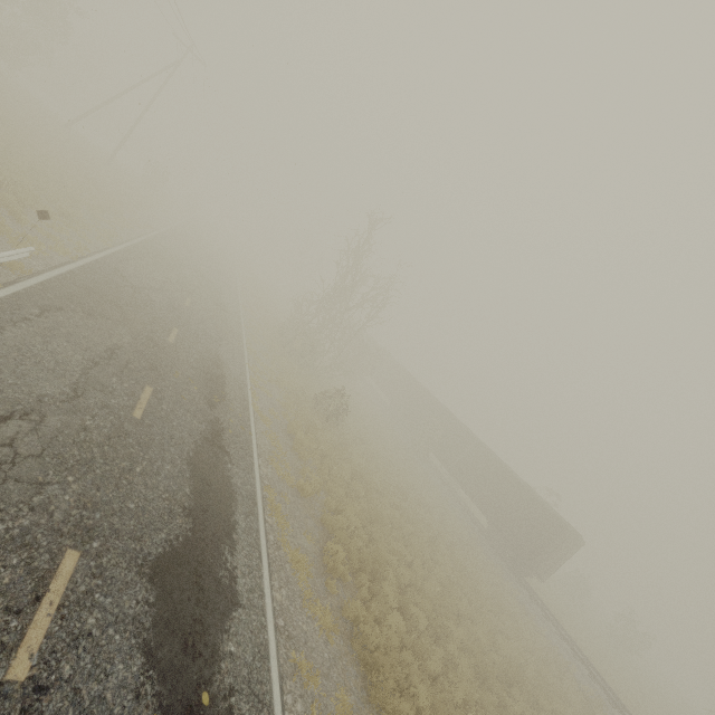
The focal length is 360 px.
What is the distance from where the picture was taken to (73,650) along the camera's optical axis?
4.11 metres

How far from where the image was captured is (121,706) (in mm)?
4051

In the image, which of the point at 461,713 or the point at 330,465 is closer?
the point at 461,713

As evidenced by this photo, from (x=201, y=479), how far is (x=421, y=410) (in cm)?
3045

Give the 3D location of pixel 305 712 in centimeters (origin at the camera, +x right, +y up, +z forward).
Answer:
(-87, -592, 597)

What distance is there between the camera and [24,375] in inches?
263

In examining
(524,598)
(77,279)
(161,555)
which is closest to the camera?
(161,555)

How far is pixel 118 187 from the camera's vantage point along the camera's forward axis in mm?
26750

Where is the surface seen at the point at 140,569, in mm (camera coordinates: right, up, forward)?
(-3305, -3220, 5438)

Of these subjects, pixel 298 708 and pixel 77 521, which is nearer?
pixel 77 521

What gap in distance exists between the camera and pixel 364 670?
771 cm

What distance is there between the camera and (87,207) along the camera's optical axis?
58.4ft

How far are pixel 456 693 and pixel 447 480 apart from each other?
24887 mm

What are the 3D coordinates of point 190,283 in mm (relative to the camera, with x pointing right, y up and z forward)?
(-9680, 4306, 20719)

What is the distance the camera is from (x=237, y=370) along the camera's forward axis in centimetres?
1560

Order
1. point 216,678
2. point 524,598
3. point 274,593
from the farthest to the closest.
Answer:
point 524,598
point 274,593
point 216,678

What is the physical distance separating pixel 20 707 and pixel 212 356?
465 inches

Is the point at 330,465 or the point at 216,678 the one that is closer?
the point at 216,678

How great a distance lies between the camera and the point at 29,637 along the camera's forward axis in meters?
3.91
